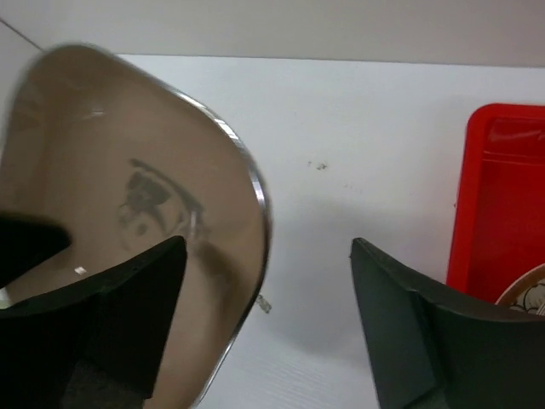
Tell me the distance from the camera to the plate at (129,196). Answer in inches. I'd estimate 6.9 inches.
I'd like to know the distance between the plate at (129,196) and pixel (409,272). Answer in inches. My estimate is 5.6 inches.
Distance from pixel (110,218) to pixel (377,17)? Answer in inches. About 12.5 inches, straight-line.
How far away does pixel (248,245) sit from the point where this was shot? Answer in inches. I'd estimate 5.6 inches.
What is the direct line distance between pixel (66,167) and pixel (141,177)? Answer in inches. Somewhere around 1.7 inches.
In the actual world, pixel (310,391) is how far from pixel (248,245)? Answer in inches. 10.0 inches
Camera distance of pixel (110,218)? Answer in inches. It's 7.2 inches away.
